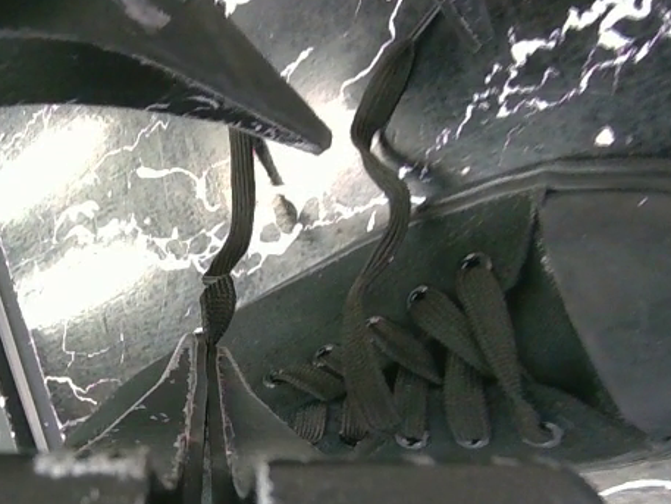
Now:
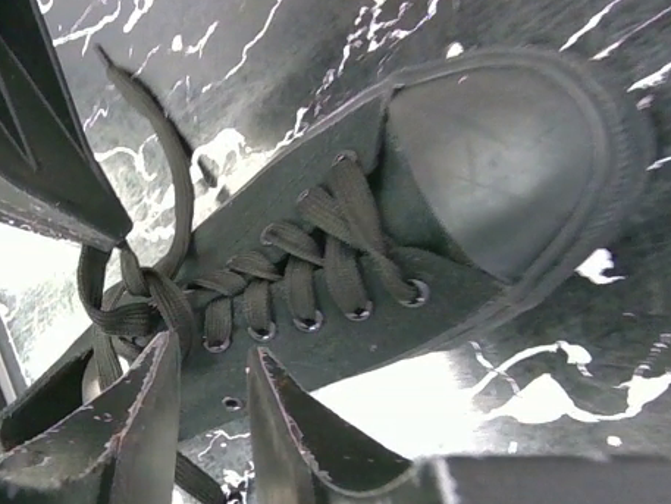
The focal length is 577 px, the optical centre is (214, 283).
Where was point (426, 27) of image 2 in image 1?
[573, 102]
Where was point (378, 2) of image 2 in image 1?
[517, 61]
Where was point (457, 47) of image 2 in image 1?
[608, 134]
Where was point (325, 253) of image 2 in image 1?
[445, 373]
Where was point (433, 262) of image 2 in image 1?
[578, 410]
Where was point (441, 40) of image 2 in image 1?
[589, 121]
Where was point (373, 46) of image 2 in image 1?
[503, 112]
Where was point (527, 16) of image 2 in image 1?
out of view
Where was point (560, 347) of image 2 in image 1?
out of view
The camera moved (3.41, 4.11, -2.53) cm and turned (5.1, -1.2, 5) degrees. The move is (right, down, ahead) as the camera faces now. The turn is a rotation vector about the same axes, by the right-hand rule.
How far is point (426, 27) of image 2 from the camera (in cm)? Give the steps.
In image 1: (573, 102)
Lens distortion: small
Without the rotation = (573, 102) rotated by (-5.1, 1.2, -5) degrees = (566, 125)
Shift in x = 566 - 426 = 140 px
Pixels from centre = 566 - 214 = 352 px
Depth = (focal length × move right - pixels from centre × move ahead) / shift = (577 × 3.41 - 352 × (-2.53)) / 140 = (1967.57 - (-890.56)) / 140 = 2858.13 / 140 = 20.4 cm
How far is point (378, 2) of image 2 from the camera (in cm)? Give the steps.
In image 1: (517, 61)
Lens distortion: small
Without the rotation = (517, 61) rotated by (-5.1, 1.2, -5) degrees = (505, 91)
Shift in x = 505 - 378 = 127 px
Pixels from centre = 505 - 214 = 291 px
Depth = (focal length × move right - pixels from centre × move ahead) / shift = (577 × 3.41 - 291 × (-2.53)) / 127 = (1967.57 - (-736.23)) / 127 = 2703.8 / 127 = 21.3 cm
